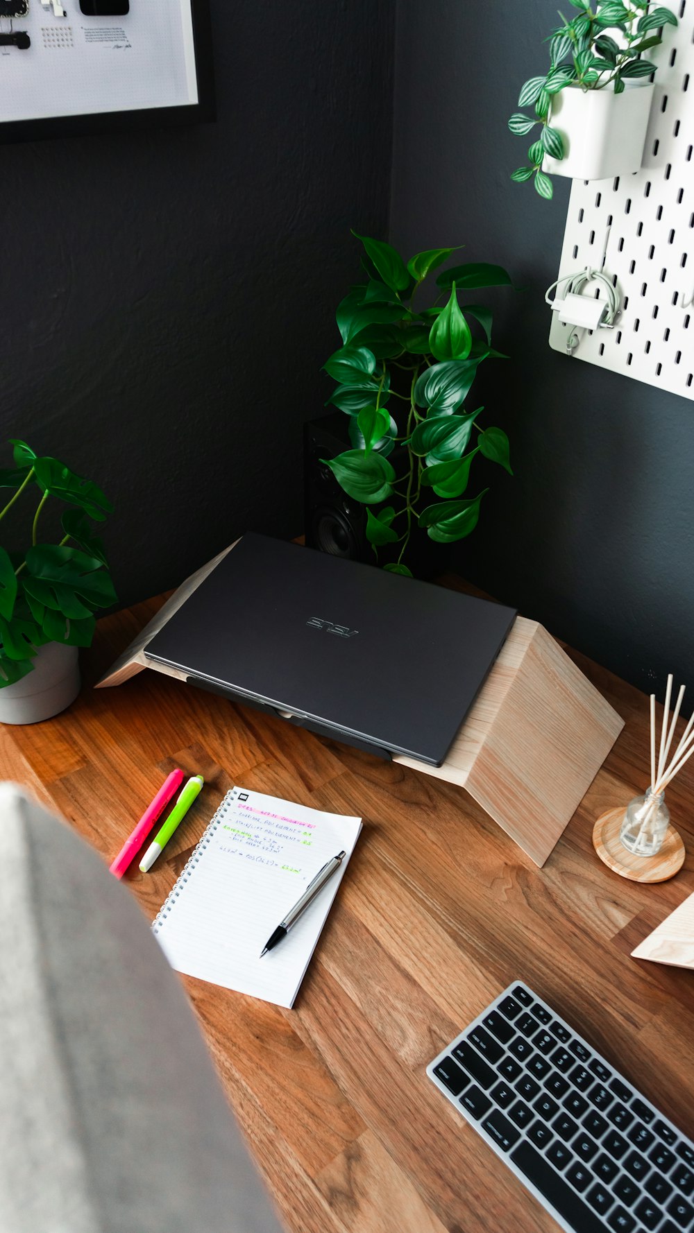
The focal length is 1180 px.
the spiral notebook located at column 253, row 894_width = 0.143 m
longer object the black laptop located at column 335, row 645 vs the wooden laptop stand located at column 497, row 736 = the wooden laptop stand
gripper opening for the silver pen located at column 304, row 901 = 0.009 m
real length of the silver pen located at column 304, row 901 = 0.127 m
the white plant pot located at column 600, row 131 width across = 0.124 m
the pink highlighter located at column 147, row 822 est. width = 0.014 m
